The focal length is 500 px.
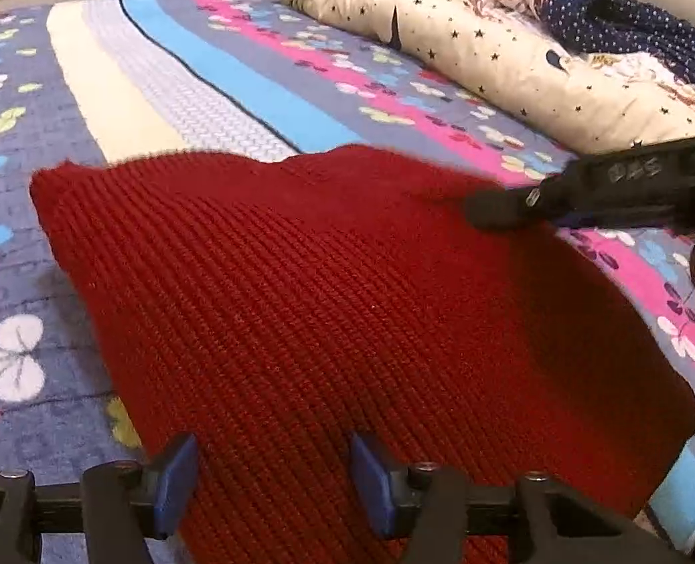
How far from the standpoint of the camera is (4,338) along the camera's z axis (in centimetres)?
24.4

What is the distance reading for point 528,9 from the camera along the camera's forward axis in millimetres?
1208

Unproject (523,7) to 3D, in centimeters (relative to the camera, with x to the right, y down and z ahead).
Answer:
(52.8, -79.2, 122.5)

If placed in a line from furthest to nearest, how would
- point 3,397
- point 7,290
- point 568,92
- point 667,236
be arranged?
point 568,92
point 667,236
point 7,290
point 3,397

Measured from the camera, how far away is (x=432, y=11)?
3.253 feet

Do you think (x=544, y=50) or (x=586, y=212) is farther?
(x=544, y=50)

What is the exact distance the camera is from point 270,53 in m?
0.873

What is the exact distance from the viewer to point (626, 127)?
72.6 cm

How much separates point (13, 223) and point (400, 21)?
980 mm

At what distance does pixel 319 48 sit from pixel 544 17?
633 millimetres

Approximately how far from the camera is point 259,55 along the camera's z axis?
0.849 meters

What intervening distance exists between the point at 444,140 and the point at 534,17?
34.35 inches

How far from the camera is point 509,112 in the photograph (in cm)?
90.9

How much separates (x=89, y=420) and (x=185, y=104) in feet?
1.545

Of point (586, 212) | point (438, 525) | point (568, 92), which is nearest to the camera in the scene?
point (438, 525)

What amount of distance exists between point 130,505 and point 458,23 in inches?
43.26

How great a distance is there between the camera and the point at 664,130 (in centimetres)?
68.5

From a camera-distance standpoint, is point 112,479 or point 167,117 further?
point 167,117

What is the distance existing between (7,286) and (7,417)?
0.362 ft

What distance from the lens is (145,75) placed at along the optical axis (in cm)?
65.4

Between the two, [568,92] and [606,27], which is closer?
[568,92]

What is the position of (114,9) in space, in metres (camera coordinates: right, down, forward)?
(-0.587, -0.749, 1.087)

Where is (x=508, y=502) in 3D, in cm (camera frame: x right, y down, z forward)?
(3.4, 4.4, 9.2)
